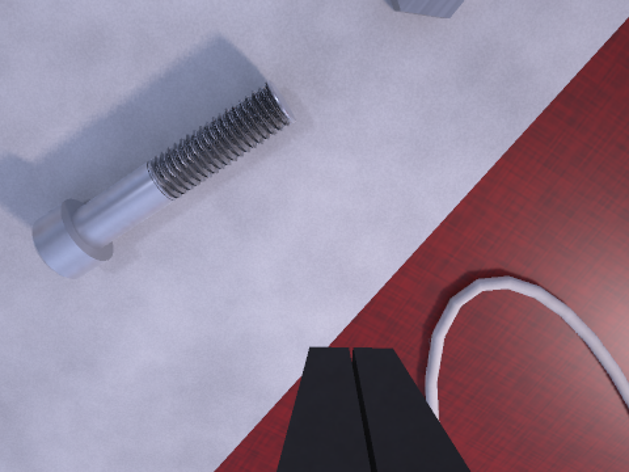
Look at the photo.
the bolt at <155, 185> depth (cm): 18
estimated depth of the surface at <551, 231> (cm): 22
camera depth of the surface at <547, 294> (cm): 22
